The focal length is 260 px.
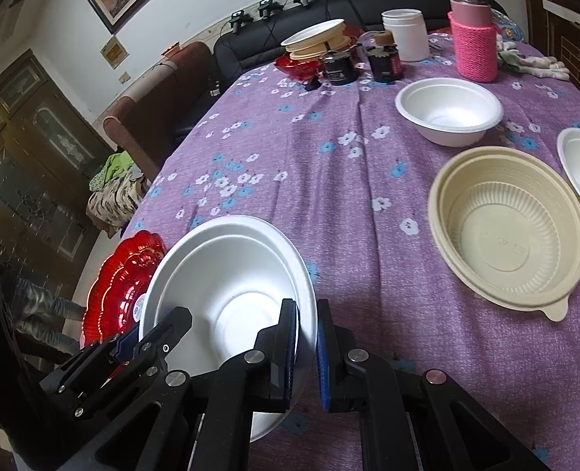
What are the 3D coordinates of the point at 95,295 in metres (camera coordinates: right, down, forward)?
(-0.302, 0.090, 0.304)

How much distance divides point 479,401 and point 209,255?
0.713ft

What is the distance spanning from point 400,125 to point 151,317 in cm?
33.6

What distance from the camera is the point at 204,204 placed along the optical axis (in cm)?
36.3

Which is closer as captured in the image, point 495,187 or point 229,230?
point 229,230

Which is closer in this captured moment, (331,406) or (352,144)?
(331,406)

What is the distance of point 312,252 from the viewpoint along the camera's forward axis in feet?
0.796

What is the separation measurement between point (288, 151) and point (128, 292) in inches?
12.26

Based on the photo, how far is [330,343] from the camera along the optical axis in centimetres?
8.4

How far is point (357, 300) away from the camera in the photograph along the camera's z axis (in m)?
0.199

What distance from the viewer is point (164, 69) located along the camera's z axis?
1.218 meters

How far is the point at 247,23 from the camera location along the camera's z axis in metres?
1.248

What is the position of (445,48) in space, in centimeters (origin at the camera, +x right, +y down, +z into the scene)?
(33.7, -42.0, 37.5)

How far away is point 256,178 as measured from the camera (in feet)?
1.136

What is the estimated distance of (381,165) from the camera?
0.272 m

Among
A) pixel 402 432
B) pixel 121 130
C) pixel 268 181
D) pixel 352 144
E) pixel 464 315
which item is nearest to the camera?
pixel 402 432

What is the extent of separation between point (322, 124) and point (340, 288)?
0.833 feet

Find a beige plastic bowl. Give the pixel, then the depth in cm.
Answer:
[508,232], 16.7 cm
